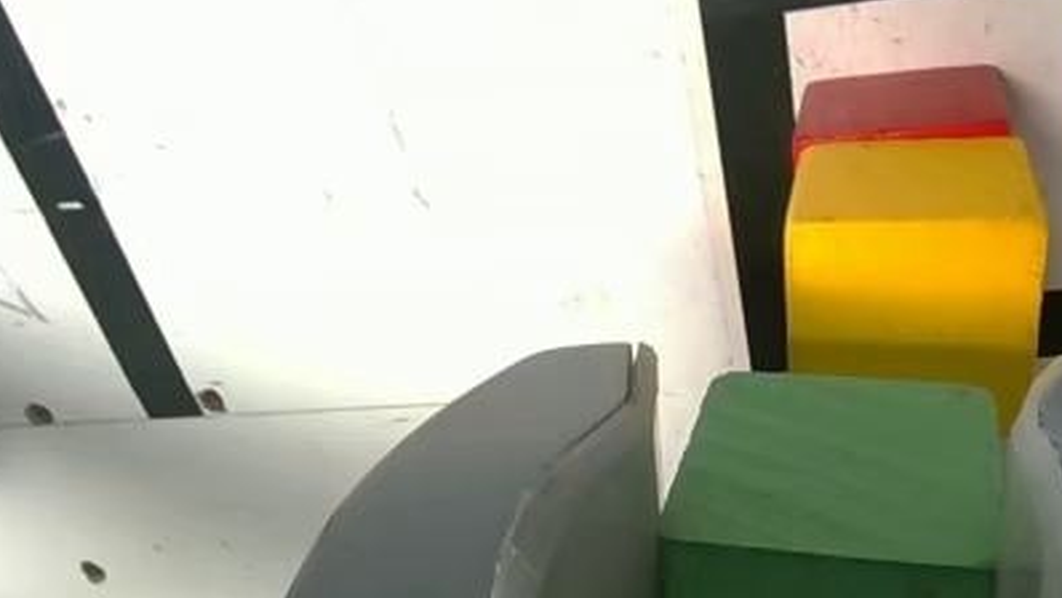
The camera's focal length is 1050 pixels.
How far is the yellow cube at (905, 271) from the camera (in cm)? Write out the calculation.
Real size ≈ 3.9 cm
Endpoints: (785, 257), (1042, 287)
Size in the image = √((1042 − 785)² + (287 − 257)²) = 259 px
Depth = focal length × real size ÷ size in the image = 1050 × 3.9 ÷ 259 = 15.8 cm
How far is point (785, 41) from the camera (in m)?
0.225
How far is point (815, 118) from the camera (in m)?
0.206
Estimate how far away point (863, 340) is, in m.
0.170
